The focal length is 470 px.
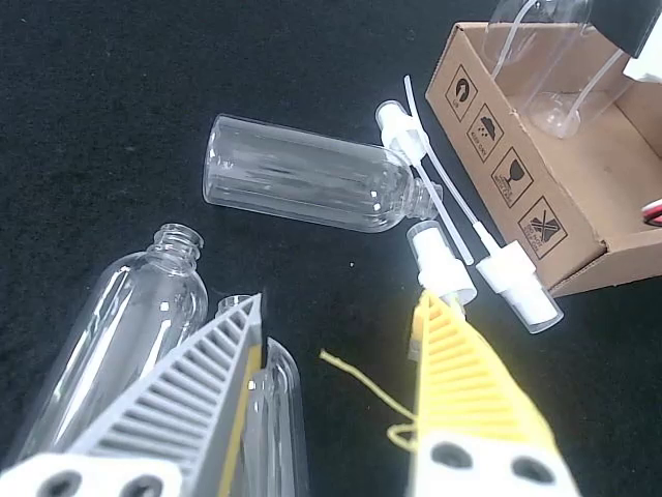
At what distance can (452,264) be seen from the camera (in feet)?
0.71

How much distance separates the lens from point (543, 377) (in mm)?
219

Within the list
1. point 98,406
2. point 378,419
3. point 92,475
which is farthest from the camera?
point 378,419

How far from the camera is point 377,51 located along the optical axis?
0.34m

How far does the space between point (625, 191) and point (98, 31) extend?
35.4 cm

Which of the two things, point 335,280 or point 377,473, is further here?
point 335,280

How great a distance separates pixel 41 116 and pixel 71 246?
0.09m

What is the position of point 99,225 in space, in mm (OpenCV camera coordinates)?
(-105, -9, 227)

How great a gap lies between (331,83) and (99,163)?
15.5 cm

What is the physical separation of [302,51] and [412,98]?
0.08 meters

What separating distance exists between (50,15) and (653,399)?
40.8cm

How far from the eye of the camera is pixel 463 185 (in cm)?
28.5

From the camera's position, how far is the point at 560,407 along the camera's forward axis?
0.21m

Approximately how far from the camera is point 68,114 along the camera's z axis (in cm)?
26.2

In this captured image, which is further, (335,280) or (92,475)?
(335,280)

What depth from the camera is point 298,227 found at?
24.5 cm

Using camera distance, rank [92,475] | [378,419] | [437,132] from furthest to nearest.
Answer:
[437,132]
[378,419]
[92,475]

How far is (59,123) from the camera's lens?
25.7 cm

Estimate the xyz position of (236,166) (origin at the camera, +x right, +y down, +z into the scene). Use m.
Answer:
(-0.038, -0.036, 0.219)

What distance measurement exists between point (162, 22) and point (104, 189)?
0.15 m

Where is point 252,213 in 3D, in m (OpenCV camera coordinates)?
(-0.034, -0.015, 0.245)

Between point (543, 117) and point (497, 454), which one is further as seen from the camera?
point (543, 117)

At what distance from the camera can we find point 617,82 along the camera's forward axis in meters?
0.31
